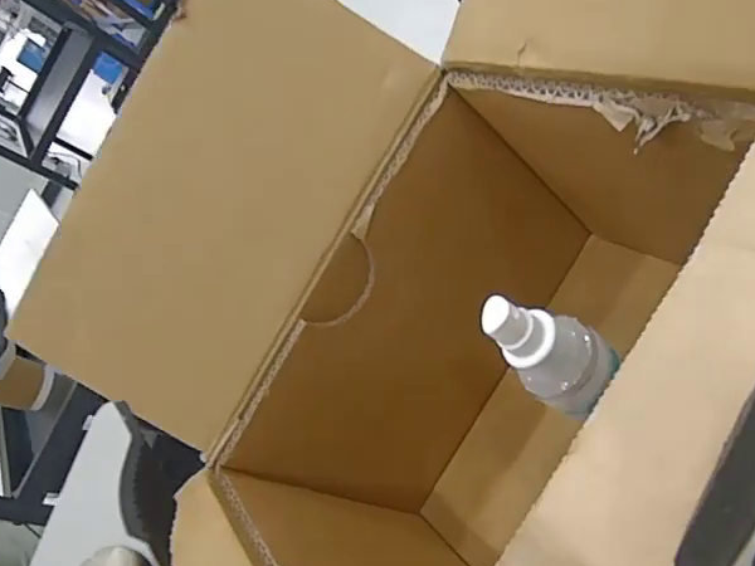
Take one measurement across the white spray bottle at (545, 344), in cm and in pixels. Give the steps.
Physical size: about 3.3 cm
Endpoints: (522, 386), (562, 315)
Size in pixels = sqrt((562 - 522)^2 + (386 - 315)^2) = 81 px
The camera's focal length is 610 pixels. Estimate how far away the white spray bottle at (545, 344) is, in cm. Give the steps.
Depth = focal length * physical size / size in pixels = 610 * 3.3 / 81 = 24.9 cm
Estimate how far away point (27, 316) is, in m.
0.277
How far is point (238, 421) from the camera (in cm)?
28.4
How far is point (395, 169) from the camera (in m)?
0.271
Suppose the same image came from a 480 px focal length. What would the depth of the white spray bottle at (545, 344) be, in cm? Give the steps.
Depth = focal length * physical size / size in pixels = 480 * 3.3 / 81 = 19.6 cm
